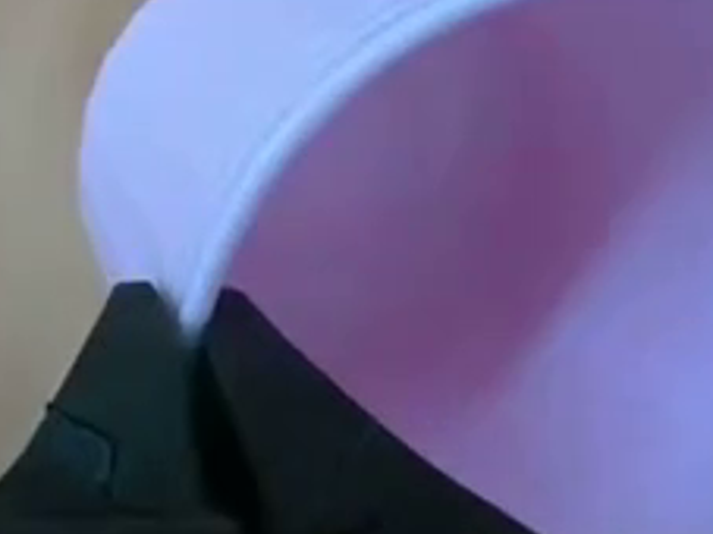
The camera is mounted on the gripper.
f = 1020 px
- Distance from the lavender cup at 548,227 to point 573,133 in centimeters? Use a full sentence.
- The lavender cup at 548,227 lies at a distance from point 573,133 of about 1.6 cm.
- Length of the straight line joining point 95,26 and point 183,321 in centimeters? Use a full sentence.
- Going straight from point 95,26 to point 183,321 covers 12.3 cm.
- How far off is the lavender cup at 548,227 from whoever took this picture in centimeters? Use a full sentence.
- From the lens, the lavender cup at 548,227 is about 17.2 cm away.
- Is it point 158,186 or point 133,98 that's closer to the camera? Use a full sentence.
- Between point 158,186 and point 133,98, the one closer to the camera is point 158,186.
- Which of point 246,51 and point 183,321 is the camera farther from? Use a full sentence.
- Of point 246,51 and point 183,321, the camera is farther from point 246,51.
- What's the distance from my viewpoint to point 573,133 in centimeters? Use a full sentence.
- Point 573,133 appears at a camera distance of 16.4 cm.
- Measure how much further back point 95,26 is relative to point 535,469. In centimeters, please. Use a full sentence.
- How much farther point 95,26 is than point 535,469 from the camera: 3.9 cm.
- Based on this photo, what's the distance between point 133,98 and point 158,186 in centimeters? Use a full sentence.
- The actual distance between point 133,98 and point 158,186 is close to 3.3 cm.
